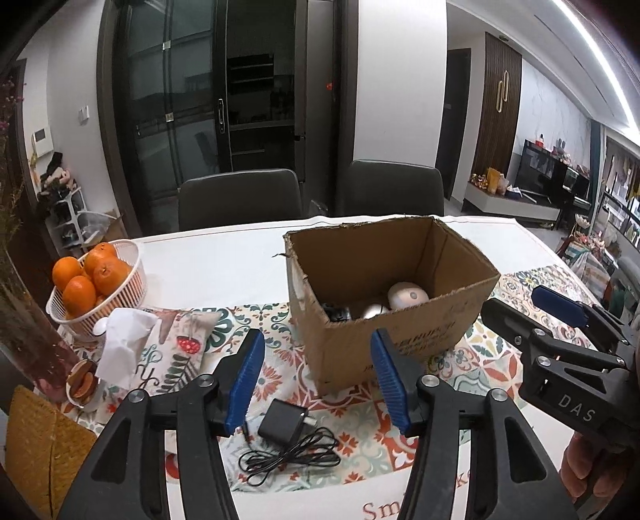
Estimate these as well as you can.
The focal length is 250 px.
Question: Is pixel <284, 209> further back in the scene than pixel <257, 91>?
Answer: Nope.

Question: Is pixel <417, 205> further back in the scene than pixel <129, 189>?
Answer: Nope.

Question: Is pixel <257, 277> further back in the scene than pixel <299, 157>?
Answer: Nope.

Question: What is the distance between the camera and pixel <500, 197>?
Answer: Approx. 6.7 feet.

